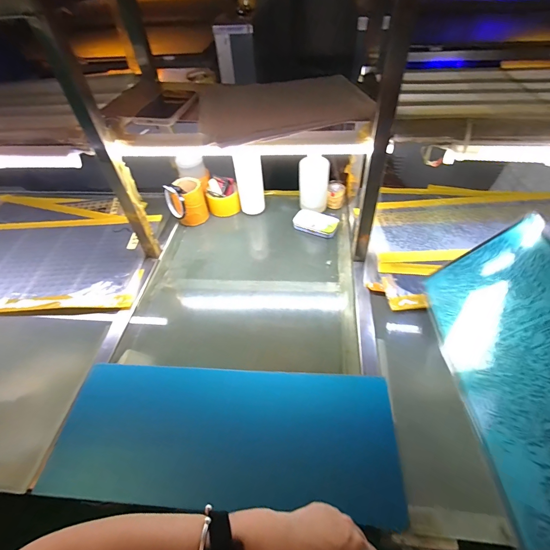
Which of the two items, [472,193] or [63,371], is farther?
[472,193]

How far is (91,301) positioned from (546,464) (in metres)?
0.79

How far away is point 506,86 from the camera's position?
0.61 m

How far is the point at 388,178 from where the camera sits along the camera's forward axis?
4.996 ft

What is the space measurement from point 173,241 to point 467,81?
0.75 meters

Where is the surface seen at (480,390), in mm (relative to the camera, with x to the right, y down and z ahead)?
(299, 169, 456)

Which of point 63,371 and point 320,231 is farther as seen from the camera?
point 320,231

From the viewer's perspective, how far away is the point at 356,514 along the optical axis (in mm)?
442

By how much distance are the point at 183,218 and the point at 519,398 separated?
2.535 ft

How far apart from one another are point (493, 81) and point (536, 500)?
725mm

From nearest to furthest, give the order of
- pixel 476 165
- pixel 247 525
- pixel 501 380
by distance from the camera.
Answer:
pixel 247 525, pixel 501 380, pixel 476 165

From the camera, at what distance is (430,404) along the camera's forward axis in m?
0.80

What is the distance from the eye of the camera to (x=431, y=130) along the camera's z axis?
20.67 inches

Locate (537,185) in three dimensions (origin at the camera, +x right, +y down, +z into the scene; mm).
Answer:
(951, -323, 1140)

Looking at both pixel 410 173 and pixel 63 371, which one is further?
pixel 410 173

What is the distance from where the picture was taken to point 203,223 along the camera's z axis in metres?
0.88

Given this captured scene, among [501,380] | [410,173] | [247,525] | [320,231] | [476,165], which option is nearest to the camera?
[247,525]

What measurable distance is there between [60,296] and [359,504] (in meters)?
0.69

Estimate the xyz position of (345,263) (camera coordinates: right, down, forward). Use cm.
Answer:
(16.4, -2.7, 73.8)

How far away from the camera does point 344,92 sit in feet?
2.03

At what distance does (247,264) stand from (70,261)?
426 millimetres

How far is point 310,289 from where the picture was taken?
0.70 m

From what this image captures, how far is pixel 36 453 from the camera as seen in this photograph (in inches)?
19.59
